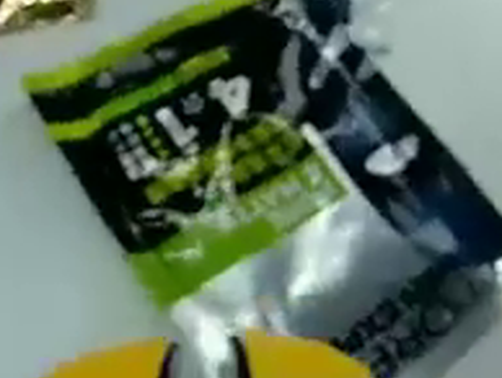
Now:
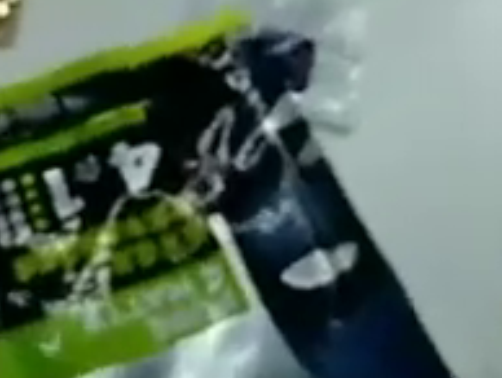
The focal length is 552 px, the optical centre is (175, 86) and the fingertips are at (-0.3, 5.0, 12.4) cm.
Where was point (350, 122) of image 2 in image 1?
[387, 45]
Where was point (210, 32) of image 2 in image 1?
out of view
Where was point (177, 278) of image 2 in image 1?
[285, 178]
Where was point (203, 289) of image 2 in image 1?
[307, 184]
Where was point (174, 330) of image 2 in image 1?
[291, 219]
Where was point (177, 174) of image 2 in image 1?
[267, 98]
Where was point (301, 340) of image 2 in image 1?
[392, 213]
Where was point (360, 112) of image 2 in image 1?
[393, 36]
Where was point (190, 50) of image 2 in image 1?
[253, 1]
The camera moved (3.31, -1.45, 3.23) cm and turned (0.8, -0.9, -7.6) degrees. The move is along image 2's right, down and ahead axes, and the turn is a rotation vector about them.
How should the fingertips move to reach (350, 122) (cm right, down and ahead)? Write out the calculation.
Same point in image 1: (387, 45)
Lens distortion: too large to triangulate
Depth by eye ~ 17.7 cm
Right of the camera ~ 5.8 cm
Down from the camera ~ 1.2 cm
From the fingertips = (right, down, depth) - fingertips = (5.8, 1.2, 17.7) - (-0.3, 5.0, 12.4) = (6.1, -3.8, 5.3) cm
Between the fingers? no
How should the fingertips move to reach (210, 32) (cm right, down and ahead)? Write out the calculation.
Same point in image 1: out of view, so can't triangulate
Depth by eye ~ 19.4 cm
Right of the camera = (x - centre x) * depth / focal length = (210 - 175) * 19.4 / 552 = 1.2 cm
Down from the camera = (y - centre y) * depth / focal length = (32 - 86) * 19.4 / 552 = -1.9 cm
From the fingertips = (right, down, depth) - fingertips = (1.2, -1.9, 19.4) - (-0.3, 5.0, 12.4) = (1.5, -6.9, 7.0) cm
Between the fingers? no
